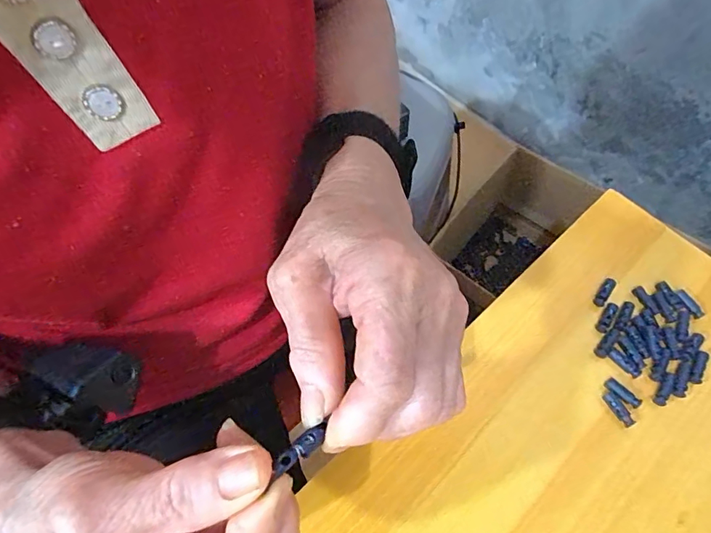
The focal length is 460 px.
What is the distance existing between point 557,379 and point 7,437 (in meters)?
0.30

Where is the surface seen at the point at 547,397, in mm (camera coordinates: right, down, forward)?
(128, 88, 293)

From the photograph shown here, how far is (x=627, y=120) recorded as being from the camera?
84.6 cm

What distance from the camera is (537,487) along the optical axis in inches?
10.43

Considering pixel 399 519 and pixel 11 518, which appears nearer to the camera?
pixel 11 518

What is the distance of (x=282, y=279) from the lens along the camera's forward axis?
0.588 feet

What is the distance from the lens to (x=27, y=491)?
0.17m

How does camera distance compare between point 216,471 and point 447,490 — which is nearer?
point 216,471

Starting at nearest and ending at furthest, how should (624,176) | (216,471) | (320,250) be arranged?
(216,471), (320,250), (624,176)

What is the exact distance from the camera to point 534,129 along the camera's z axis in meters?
1.03

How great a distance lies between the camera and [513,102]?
103.3cm

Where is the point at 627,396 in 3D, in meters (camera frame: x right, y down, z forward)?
(0.178, 0.085, 0.283)

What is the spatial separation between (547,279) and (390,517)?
0.652 ft

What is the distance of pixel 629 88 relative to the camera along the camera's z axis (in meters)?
0.82

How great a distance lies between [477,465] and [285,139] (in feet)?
0.72

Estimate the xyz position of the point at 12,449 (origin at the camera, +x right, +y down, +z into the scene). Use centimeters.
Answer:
(-14.4, 7.8, 20.3)

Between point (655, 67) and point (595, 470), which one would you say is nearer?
point (595, 470)

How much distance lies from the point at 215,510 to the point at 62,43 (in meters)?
0.17

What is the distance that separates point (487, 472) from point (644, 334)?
148 mm

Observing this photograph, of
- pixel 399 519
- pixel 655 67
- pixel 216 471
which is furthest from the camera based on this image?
pixel 655 67

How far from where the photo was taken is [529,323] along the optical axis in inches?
12.67

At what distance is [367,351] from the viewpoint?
156mm

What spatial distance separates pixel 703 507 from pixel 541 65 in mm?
898
